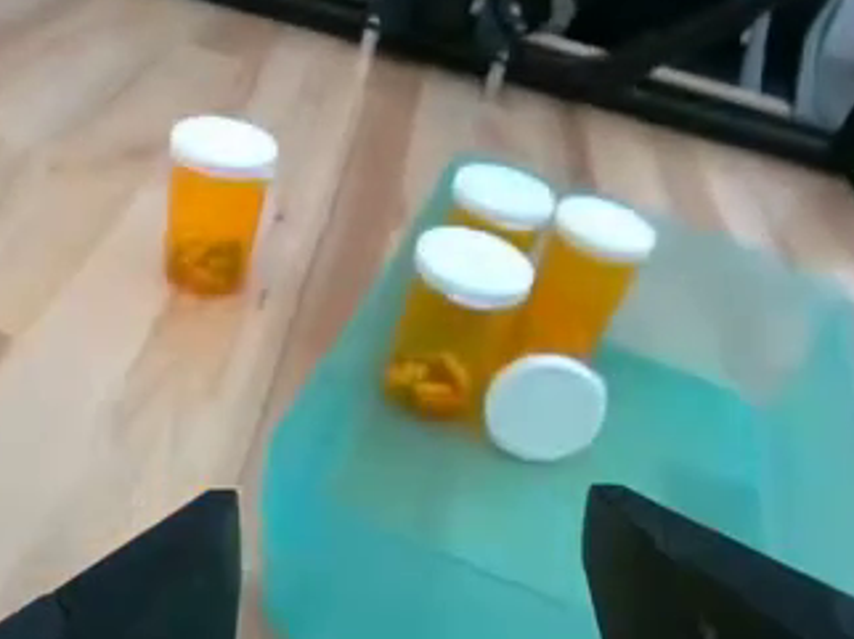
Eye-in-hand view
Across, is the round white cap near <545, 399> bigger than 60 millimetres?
No.

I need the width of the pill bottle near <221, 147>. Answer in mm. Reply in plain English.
The pill bottle near <221, 147>: about 42 millimetres.

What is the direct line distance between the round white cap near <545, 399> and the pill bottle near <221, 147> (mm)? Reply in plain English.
I'd say 167 millimetres.

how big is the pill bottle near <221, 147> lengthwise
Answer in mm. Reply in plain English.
It comes to about 76 millimetres.

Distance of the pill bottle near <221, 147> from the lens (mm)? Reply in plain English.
356 millimetres from the camera.

